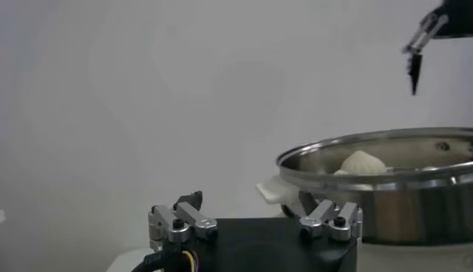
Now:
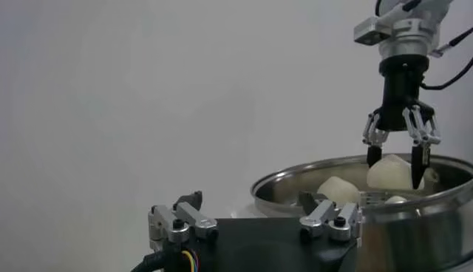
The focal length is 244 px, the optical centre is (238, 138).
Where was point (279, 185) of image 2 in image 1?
[305, 158]
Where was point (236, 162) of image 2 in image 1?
[258, 138]
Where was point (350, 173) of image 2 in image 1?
[376, 147]
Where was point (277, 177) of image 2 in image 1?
[302, 151]
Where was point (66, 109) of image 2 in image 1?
[96, 85]
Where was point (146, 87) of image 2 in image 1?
[171, 63]
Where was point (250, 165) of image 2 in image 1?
[272, 141]
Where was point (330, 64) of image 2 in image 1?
[358, 37]
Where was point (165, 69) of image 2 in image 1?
[189, 44]
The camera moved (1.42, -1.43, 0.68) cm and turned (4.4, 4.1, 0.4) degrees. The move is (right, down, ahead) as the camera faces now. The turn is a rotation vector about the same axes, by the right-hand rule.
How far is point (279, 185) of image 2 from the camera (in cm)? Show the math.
Match in image 1: (305, 158)
Lens distortion: small
Without the rotation = (305, 158) rotated by (-4.4, -4.1, -0.4) degrees = (287, 176)
Disparity in y = 176 - 185 = -9 px, too small to triangulate
Depth ~ 46.0 cm
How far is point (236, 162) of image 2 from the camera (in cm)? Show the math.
Match in image 1: (258, 138)
Lens distortion: small
Without the rotation = (258, 138) rotated by (-4.4, -4.1, -0.4) degrees = (241, 157)
Disparity in x = 241 - 236 = 5 px, too small to triangulate
Depth ~ 65.9 cm
